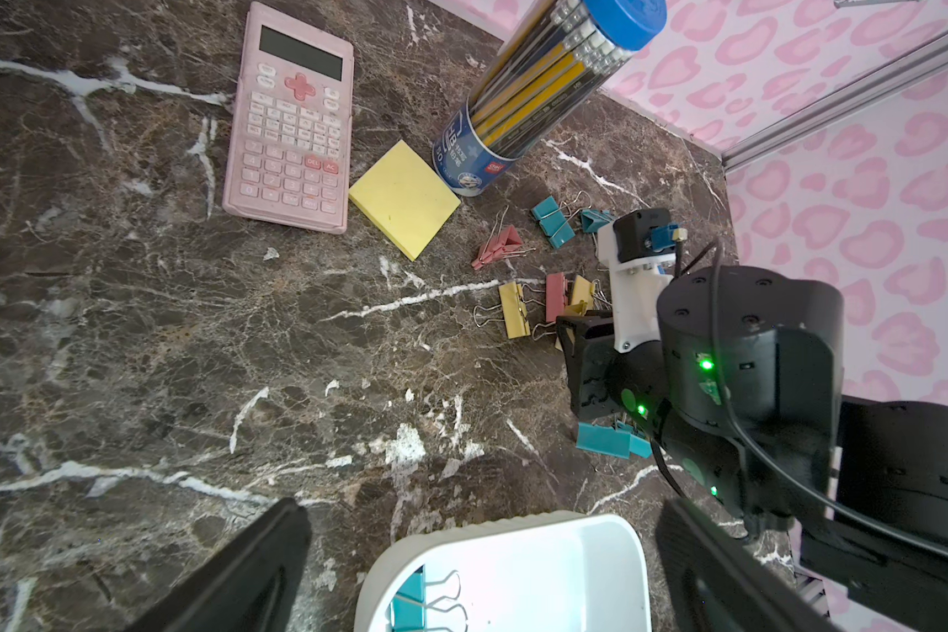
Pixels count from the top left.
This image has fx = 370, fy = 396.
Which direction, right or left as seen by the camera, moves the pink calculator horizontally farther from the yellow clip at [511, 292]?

Left

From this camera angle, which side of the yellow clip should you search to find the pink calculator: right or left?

Left

